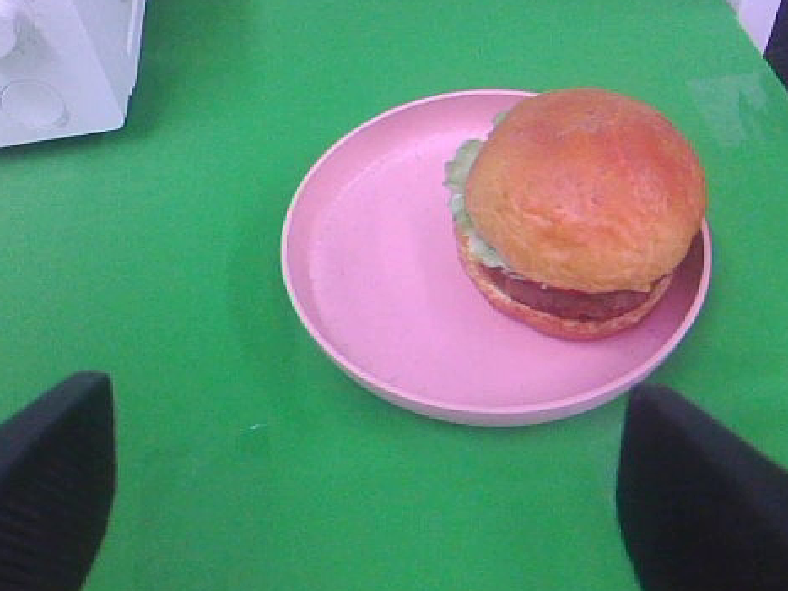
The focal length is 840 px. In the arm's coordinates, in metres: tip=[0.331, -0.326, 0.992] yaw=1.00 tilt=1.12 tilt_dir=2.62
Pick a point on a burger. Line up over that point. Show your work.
Burger: pixel (581, 211)
Spot straight below the gripper: below the picture
Gap right in the picture ≈ 0.063 m
Gap up in the picture ≈ 0.164 m
Picture right, in the arm's axes = (cos(yaw), sin(yaw)) = (cos(1.00), sin(1.00)) = (0.540, 0.841)
Picture up, in the arm's axes = (-sin(yaw), cos(yaw)) = (-0.841, 0.540)
Move = gap right × picture right + gap up × picture up = 0.063 × (0.540, 0.841) + 0.164 × (-0.841, 0.540) = (-0.104, 0.142) m
Goal = tip + move = (0.331, -0.326) + (-0.104, 0.142) = (0.227, -0.184) m
Distance to move = √((-0.104)² + 0.142²) = 0.176 m
Lined up before the move (within 0.02 m)? 0.176 ≥ 0.02, so no
